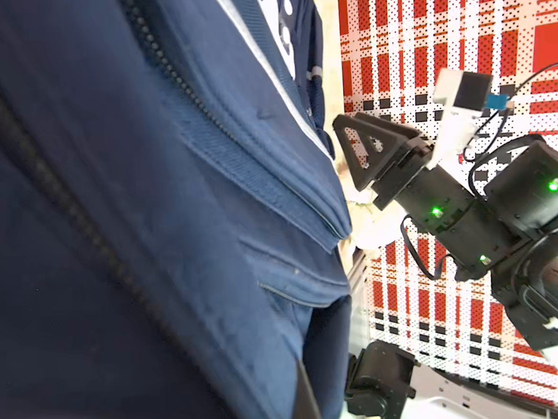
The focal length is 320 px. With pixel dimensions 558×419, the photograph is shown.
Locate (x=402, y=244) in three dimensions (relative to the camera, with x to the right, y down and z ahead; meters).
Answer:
(0.274, 0.070, 0.733)

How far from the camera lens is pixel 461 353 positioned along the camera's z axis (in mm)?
752

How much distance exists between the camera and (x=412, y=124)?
64.1 centimetres

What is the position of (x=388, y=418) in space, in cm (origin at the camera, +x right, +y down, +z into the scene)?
(14.2, 25.2, 43.8)

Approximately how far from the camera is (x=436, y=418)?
0.42 m

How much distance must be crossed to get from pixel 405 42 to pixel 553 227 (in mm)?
445

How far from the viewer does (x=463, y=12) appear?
54.2 centimetres

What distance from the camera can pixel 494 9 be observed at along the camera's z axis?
52.1 cm

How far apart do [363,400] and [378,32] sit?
0.59 m

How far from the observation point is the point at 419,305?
761 millimetres

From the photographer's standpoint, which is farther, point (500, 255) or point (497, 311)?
point (497, 311)

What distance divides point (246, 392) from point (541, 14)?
0.68 meters

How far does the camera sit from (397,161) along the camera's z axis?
0.32 m

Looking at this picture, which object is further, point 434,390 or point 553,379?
point 553,379

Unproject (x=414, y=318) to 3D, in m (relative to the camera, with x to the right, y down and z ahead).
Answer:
(0.315, 0.236, 0.780)

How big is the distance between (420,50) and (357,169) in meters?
0.39

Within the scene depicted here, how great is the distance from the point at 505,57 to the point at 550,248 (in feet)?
1.30

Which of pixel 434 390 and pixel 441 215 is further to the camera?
pixel 434 390

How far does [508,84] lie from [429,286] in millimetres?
406

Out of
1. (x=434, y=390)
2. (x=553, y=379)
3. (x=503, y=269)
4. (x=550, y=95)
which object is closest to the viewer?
(x=503, y=269)

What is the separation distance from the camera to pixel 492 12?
0.52 metres

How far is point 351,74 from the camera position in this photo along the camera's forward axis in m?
0.67

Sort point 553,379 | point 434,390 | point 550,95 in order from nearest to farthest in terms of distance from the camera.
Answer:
point 434,390 → point 550,95 → point 553,379
